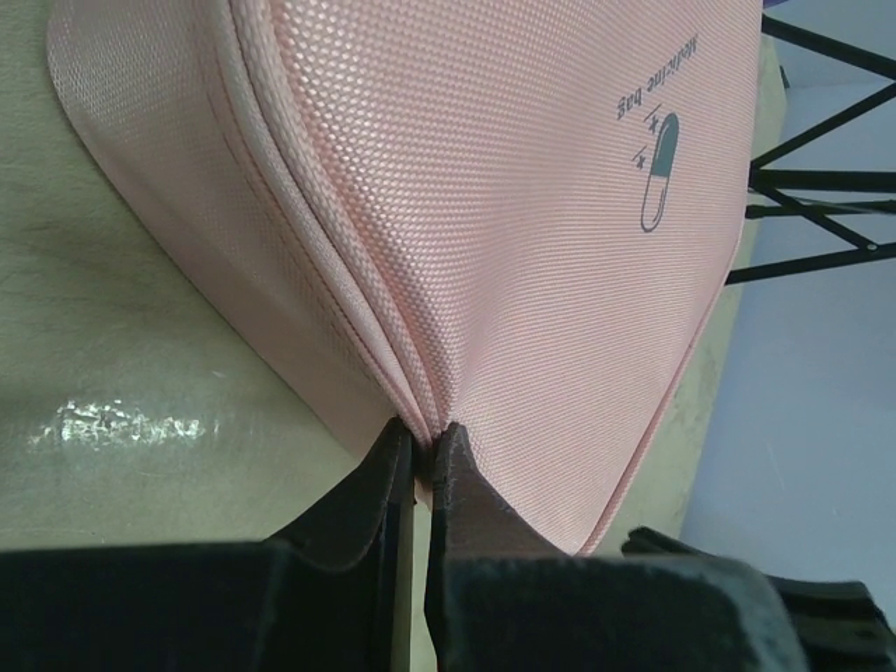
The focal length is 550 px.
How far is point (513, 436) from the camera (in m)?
0.158
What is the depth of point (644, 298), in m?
0.204
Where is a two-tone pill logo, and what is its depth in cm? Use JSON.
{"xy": [667, 140], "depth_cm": 18.6}
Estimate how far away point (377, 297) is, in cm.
10.0
